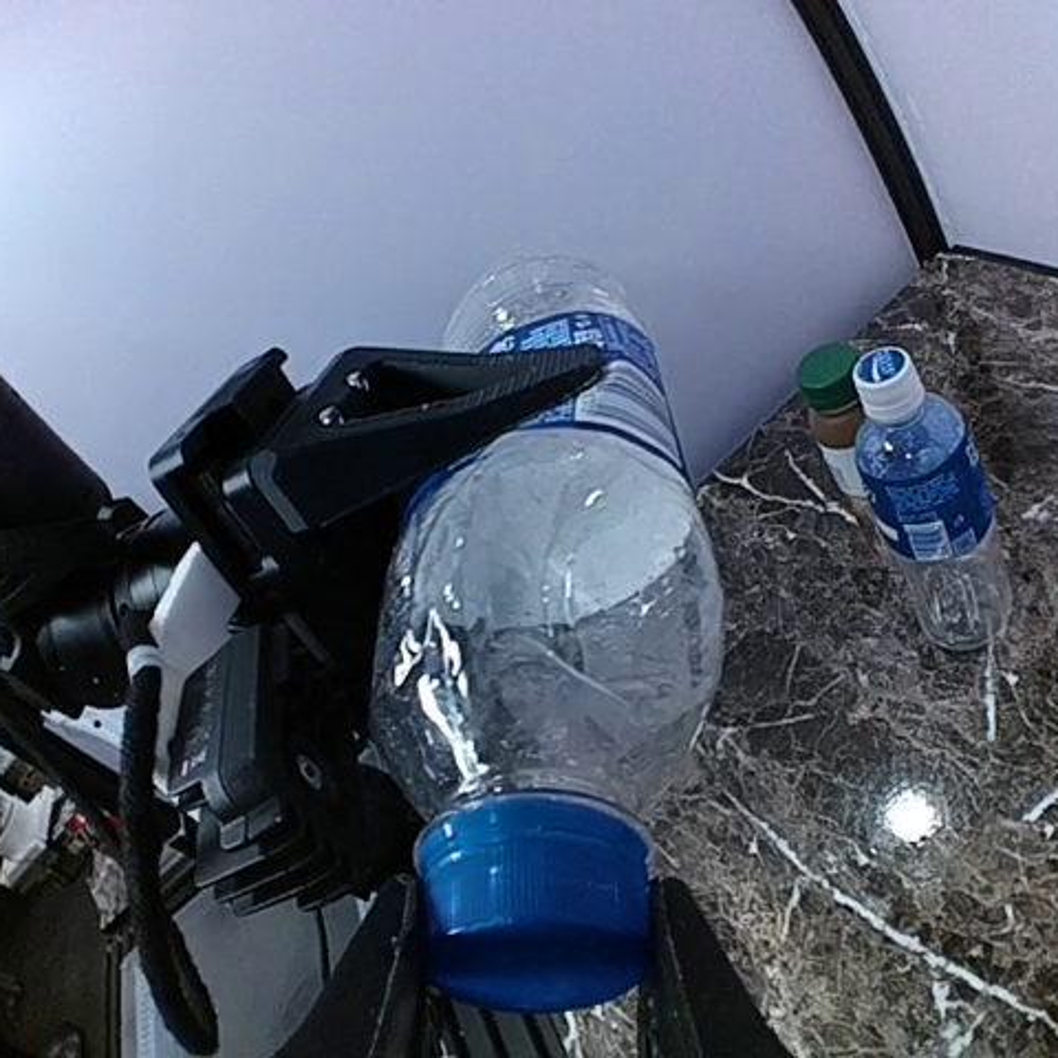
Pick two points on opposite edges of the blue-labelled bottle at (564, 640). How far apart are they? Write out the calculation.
True size ≈ 5.9 cm
Edge pixels: (384, 608), (720, 668)
Size in the image = sqrt((720 - 384)^2 + (668 - 608)^2) = 341 px
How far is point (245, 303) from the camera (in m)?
0.528
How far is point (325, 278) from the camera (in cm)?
54.3
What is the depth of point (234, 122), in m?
0.469
